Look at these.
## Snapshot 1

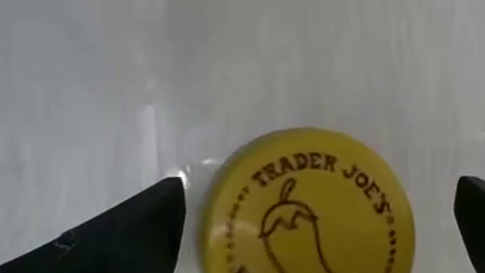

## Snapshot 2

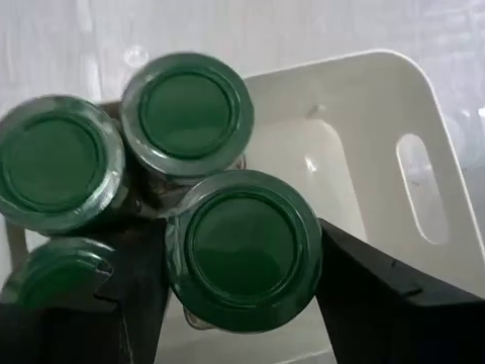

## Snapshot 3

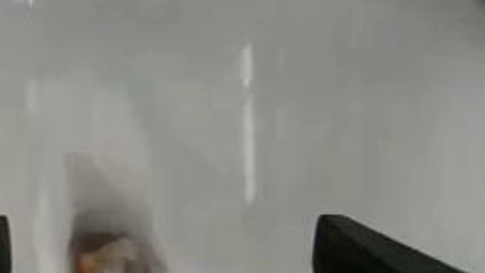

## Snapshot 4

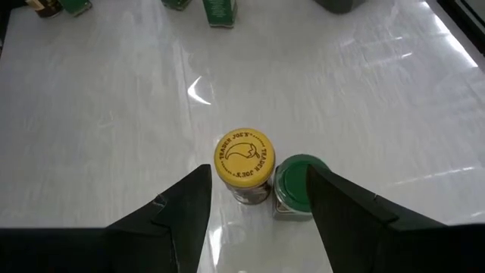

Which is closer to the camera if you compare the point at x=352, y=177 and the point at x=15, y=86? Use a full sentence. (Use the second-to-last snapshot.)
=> The nearer to the camera, of the point at x=352, y=177 and the point at x=15, y=86, is the point at x=15, y=86.
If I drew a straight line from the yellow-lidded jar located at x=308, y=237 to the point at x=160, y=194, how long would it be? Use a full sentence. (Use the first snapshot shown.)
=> The segment joining the yellow-lidded jar located at x=308, y=237 and the point at x=160, y=194 has a length of 33mm.
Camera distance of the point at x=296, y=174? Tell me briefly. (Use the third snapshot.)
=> The depth at the point at x=296, y=174 is 280mm.
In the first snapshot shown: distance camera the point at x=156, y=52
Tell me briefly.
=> The camera is separated from the point at x=156, y=52 by 206mm.
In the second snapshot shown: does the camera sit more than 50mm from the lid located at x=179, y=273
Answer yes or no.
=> Yes.
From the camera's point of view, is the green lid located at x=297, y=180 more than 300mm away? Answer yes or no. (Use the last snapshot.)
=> No.
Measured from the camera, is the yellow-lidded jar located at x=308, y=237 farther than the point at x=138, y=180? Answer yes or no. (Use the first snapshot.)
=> No.
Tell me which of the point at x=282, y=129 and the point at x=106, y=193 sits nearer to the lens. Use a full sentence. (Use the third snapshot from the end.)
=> Looking at the point at x=282, y=129 and the point at x=106, y=193, what sits nearer the lens is the point at x=106, y=193.
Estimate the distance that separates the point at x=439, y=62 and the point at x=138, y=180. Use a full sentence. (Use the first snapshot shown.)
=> The 3D distance between the point at x=439, y=62 and the point at x=138, y=180 comes to 155mm.
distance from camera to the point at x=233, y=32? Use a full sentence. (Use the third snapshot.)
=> The range from the camera to the point at x=233, y=32 is 258mm.
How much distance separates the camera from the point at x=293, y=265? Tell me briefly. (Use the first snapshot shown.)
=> The point at x=293, y=265 is at a depth of 85mm.
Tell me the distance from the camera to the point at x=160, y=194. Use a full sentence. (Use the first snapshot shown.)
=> From where the picture was taken, the point at x=160, y=194 is about 94mm away.
